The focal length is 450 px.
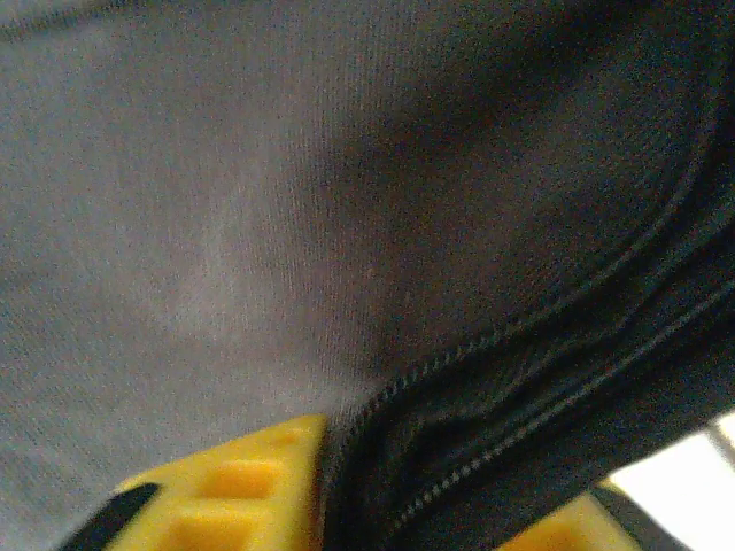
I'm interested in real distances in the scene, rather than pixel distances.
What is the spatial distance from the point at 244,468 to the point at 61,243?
8.8cm

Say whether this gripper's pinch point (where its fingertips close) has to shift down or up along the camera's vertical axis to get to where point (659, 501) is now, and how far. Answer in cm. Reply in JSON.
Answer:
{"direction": "down", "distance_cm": 4.9}

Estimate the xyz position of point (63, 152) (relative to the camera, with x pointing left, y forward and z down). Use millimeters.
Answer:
(78, 116, -32)

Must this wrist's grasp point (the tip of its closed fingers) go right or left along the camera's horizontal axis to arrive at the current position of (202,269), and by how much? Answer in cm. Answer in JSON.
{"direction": "left", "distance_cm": 4.3}

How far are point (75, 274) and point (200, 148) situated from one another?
0.05 meters

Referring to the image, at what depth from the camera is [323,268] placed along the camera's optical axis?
0.356ft

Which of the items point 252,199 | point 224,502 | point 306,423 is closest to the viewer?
point 224,502

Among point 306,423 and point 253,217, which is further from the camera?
point 253,217

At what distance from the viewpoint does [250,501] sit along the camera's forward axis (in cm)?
6.1

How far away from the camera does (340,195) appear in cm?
10.5

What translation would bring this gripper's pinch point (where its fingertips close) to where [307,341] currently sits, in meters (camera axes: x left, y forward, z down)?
(0.016, 0.017, -0.017)

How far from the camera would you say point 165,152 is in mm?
114

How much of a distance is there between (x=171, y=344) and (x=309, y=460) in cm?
6.4

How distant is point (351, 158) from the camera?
102mm

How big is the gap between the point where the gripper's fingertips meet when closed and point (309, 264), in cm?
4.2

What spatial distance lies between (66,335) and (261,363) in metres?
0.06

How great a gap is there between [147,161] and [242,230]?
0.105 ft

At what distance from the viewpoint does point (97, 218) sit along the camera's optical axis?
0.12 meters

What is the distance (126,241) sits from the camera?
0.12 m

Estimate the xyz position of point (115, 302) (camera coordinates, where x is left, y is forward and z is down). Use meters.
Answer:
(0.068, 0.122, 0.007)

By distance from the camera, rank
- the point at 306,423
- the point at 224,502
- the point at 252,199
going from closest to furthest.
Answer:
the point at 224,502, the point at 306,423, the point at 252,199

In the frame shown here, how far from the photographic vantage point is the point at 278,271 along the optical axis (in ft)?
0.36

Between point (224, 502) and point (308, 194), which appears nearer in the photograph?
point (224, 502)

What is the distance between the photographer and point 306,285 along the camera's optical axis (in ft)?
0.36

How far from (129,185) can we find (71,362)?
0.05 metres

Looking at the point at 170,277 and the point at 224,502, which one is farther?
the point at 170,277

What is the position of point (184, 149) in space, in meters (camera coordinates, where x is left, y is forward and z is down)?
(0.046, 0.113, -0.032)
